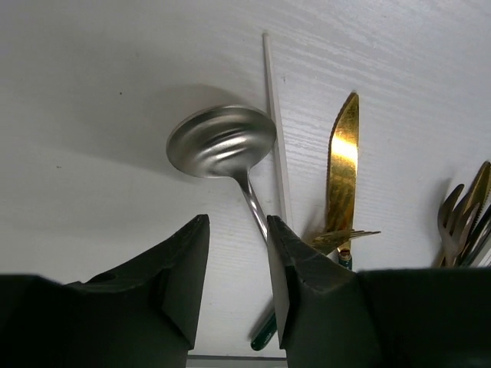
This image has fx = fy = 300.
Within 1.5 centimetres, is the end effector aimed at the silver spoon near x=220, y=141? True or false? False
Align with the white stick near x=278, y=153: left or right? Should be right.
What's the along-axis gap between the gripper tips and the silver spoon near x=220, y=141? Give it in centimetres. 1.8 centimetres or so.
How much more must the gripper move forward for its fingers to be level with the white stick near x=278, y=153? Give it in centimetres. Still 2.9 centimetres.
